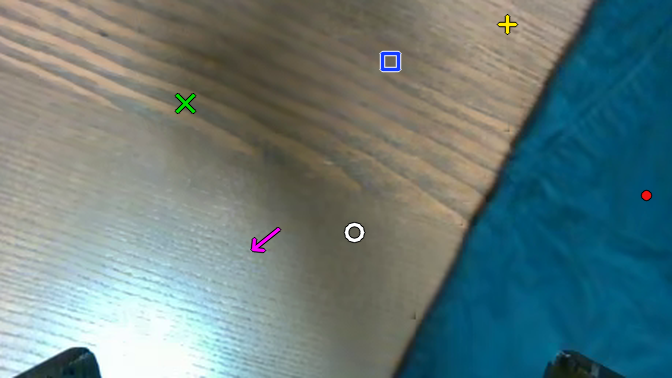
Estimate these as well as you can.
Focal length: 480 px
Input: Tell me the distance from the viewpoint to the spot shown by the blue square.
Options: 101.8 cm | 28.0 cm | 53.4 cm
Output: 28.0 cm
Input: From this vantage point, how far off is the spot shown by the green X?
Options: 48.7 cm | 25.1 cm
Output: 25.1 cm
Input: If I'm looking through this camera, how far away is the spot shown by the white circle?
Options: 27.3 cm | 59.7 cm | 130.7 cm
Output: 27.3 cm
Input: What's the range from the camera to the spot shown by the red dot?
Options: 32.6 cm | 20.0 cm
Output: 32.6 cm
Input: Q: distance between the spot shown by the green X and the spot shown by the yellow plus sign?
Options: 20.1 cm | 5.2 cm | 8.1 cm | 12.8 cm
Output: 20.1 cm
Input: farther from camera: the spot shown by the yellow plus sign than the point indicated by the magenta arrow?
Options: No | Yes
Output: Yes
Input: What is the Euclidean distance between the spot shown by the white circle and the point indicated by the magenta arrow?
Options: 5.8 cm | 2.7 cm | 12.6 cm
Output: 5.8 cm
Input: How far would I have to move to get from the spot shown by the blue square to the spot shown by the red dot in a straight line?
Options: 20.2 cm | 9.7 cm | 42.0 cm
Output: 20.2 cm
